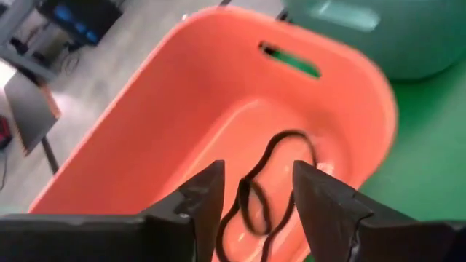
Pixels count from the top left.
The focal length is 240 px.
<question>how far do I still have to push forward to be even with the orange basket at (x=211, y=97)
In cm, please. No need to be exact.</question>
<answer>The orange basket at (x=211, y=97): 16 centimetres.</answer>
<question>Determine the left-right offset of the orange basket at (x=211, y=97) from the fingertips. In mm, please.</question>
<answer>It comes to 37 millimetres to the left.</answer>
